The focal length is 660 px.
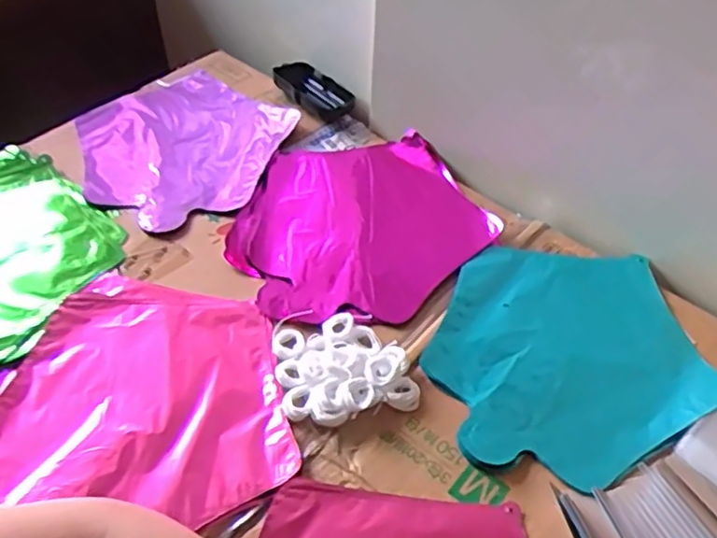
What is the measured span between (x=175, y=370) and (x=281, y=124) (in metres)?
0.33

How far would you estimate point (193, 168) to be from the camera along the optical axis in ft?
2.23

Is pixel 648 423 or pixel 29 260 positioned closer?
pixel 648 423

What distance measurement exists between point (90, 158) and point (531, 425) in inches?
20.18

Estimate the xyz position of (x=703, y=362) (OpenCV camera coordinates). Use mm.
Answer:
(284, 77, 542)

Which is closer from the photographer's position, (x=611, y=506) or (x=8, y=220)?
(x=611, y=506)

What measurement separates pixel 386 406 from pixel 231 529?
141mm

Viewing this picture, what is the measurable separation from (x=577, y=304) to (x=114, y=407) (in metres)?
0.40

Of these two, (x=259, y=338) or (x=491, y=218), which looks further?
(x=491, y=218)

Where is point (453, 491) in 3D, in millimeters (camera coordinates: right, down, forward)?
(67, 158, 468)

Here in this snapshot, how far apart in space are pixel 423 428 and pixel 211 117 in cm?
44.2

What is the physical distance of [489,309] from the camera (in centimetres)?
57.6

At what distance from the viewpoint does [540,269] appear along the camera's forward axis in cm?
61.9

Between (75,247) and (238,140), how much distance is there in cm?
20.8

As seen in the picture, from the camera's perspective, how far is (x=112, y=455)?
476 millimetres

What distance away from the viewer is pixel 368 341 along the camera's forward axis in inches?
21.56

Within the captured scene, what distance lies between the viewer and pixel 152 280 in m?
0.59

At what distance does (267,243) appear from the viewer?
615 millimetres

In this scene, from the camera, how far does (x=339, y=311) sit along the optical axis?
56.4 centimetres

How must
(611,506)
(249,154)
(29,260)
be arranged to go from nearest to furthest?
(611,506) < (29,260) < (249,154)

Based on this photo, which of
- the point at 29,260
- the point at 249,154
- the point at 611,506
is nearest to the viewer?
the point at 611,506

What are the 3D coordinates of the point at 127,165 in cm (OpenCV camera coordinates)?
(-24.4, -10.9, 69.5)

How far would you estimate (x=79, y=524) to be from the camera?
335 mm
